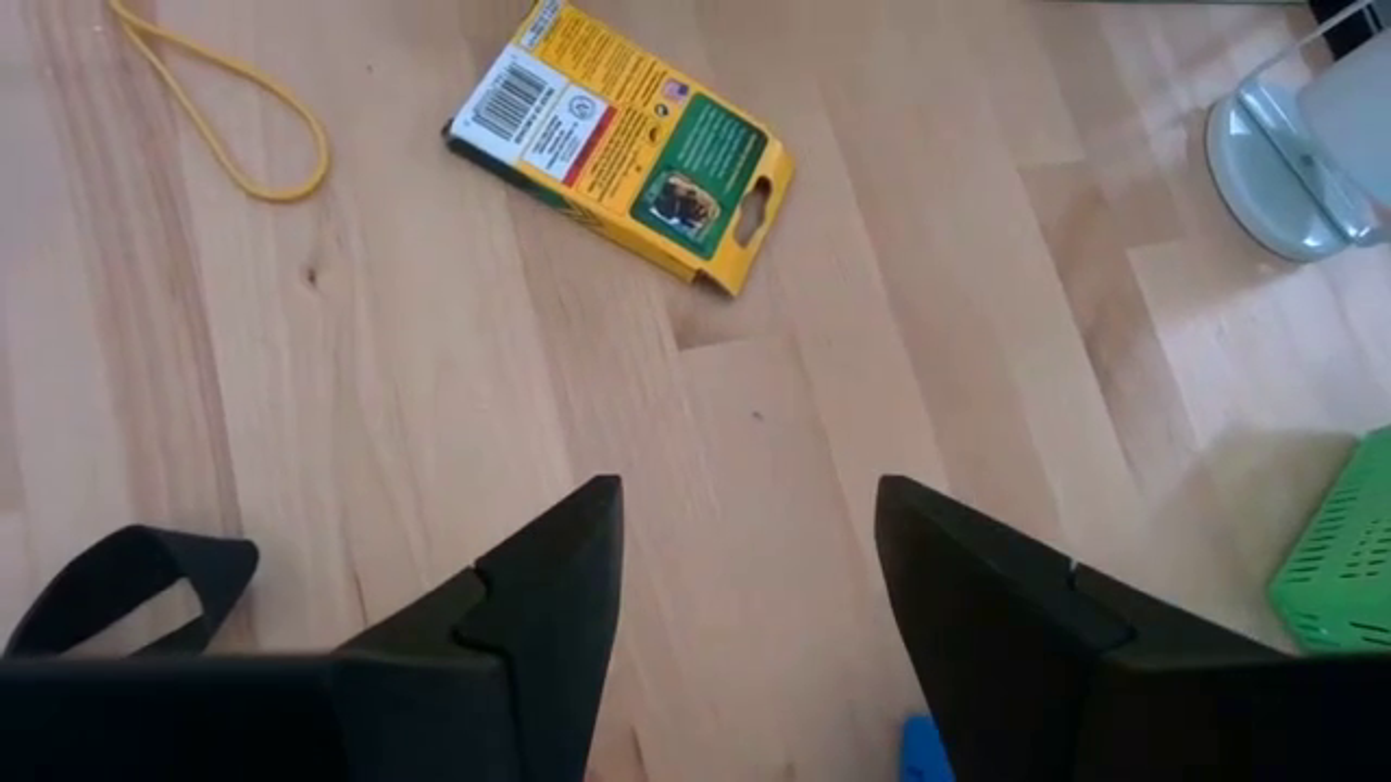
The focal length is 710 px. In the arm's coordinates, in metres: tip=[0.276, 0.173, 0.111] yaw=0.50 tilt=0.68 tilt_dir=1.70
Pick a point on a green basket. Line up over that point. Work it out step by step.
Green basket: at (1331, 587)
Spot straight below the gripper: (612, 544)
Gap right in the picture: about 0.289 m
Gap up in the picture: about -0.013 m
Picture right, in the arm's axes = (cos(yaw), sin(yaw)) = (cos(0.50), sin(0.50)) = (0.878, 0.479)
Picture up, in the arm's axes = (-sin(yaw), cos(yaw)) = (-0.479, 0.878)
Move = gap right * picture right + gap up * picture up = 0.289 * (0.878, 0.479) + (-0.013) * (-0.479, 0.878) = (0.260, 0.127) m
Goal = tip + move = (0.276, 0.173) + (0.260, 0.127) = (0.536, 0.300) m
Length of the move = sqrt(0.260^2 + 0.127^2) = 0.289 m
Already lined up (within 0.02 m)? 0.289 >= 0.02, so no
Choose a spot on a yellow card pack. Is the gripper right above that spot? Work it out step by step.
Yellow card pack: at (587, 120)
Spot straight below the gripper: (612, 544)
Gap right in the picture: about -0.016 m
Gap up in the picture: about 0.146 m
Picture right, in the arm's axes = (cos(yaw), sin(yaw)) = (cos(0.50), sin(0.50)) = (0.878, 0.479)
Picture up, in the arm's axes = (-sin(yaw), cos(yaw)) = (-0.479, 0.878)
Move = gap right * picture right + gap up * picture up = -0.016 * (0.878, 0.479) + 0.146 * (-0.479, 0.878) = (-0.084, 0.121) m
Goal = tip + move = (0.276, 0.173) + (-0.084, 0.121) = (0.192, 0.294) m
Length of the move = sqrt((-0.084)^2 + 0.121^2) = 0.147 m
Lined up (within 0.02 m)? 0.147 >= 0.02, so no
